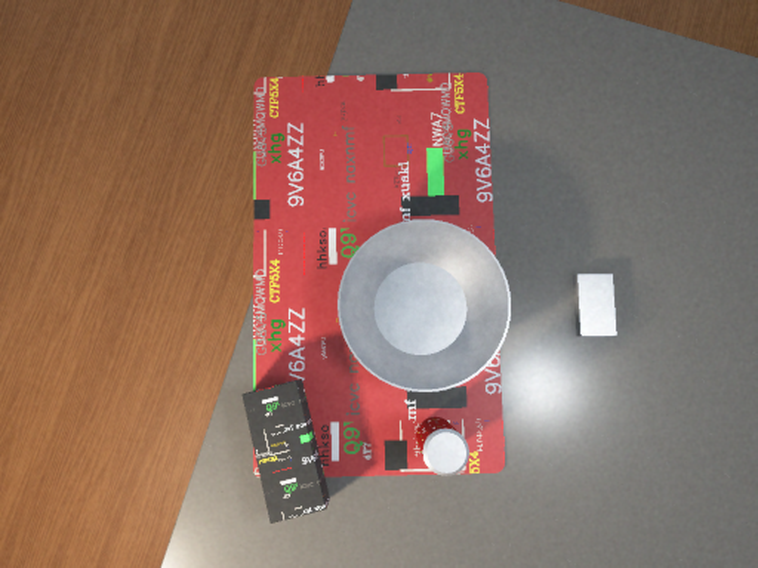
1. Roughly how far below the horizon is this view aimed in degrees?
~83°
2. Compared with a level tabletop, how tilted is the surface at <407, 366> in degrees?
~55°
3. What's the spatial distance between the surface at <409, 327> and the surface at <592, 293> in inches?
~10.1 inches
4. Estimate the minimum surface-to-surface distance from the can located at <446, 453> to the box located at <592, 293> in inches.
~8.4 inches
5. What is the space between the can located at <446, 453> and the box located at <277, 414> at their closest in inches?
~5.2 inches
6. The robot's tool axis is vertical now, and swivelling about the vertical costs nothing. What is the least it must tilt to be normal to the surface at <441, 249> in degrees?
~56°
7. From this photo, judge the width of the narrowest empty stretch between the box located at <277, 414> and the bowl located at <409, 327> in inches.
~3.2 inches
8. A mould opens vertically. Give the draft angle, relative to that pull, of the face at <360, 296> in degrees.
~34°
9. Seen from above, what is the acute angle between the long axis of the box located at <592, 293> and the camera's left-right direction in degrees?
~89°
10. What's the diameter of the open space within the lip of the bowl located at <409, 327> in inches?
~8.5 inches
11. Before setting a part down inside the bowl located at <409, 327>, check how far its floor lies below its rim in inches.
~2.8 inches
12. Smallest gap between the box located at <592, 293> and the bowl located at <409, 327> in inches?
~4.7 inches
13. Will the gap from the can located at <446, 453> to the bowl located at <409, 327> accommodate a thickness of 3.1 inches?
no
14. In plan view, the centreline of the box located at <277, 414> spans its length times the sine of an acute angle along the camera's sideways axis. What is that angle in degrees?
~13°
